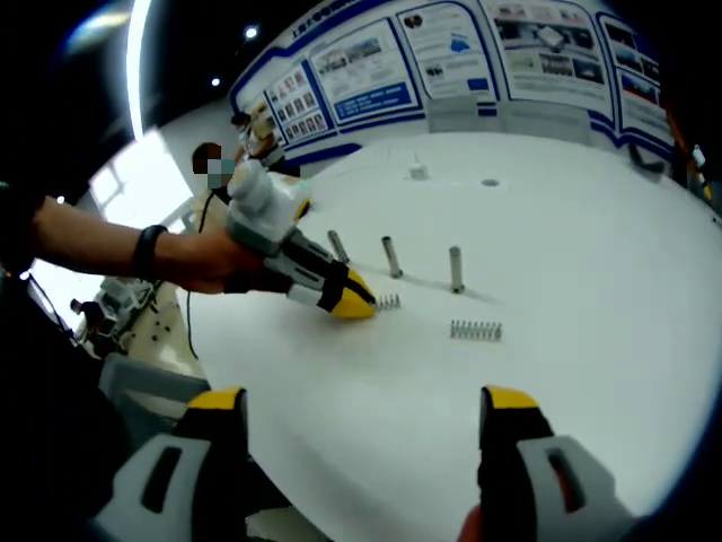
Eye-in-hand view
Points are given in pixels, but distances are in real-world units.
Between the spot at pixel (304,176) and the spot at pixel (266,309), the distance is 373 centimeters.
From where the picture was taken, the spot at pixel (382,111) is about 200 centimeters away.
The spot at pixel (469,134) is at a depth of 77 centimeters.
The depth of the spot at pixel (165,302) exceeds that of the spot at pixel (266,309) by 214 centimeters.
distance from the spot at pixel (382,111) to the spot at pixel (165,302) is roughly 371 centimeters
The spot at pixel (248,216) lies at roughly 18 centimeters from the camera.
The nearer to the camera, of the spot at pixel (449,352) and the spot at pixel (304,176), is the spot at pixel (449,352).
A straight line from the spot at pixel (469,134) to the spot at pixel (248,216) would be 97 centimeters long.
